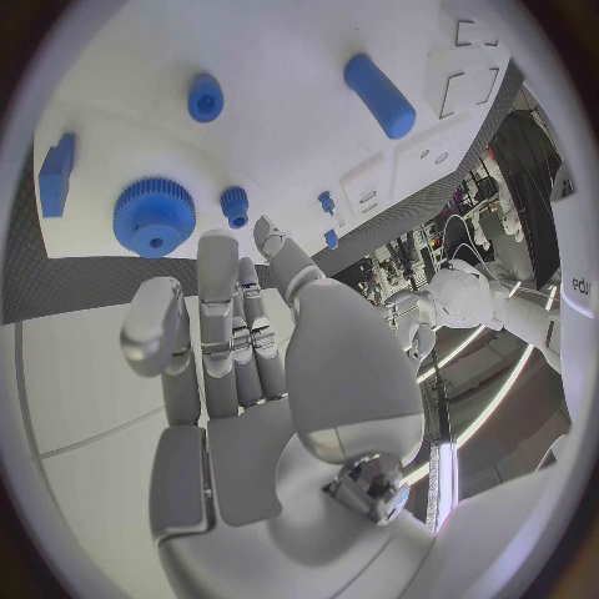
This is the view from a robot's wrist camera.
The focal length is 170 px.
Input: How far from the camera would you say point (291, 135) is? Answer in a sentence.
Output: I'd estimate 9.4 centimetres.
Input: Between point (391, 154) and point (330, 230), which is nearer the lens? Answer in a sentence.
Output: Point (391, 154) is closest.
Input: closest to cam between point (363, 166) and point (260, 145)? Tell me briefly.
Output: Should be point (260, 145).
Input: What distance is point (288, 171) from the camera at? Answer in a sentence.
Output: I'd say 12.6 centimetres.
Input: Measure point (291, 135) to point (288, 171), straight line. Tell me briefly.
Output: Roughly 3.2 centimetres in a straight line.
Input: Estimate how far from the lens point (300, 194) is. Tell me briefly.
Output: Somewhere near 16.0 centimetres.
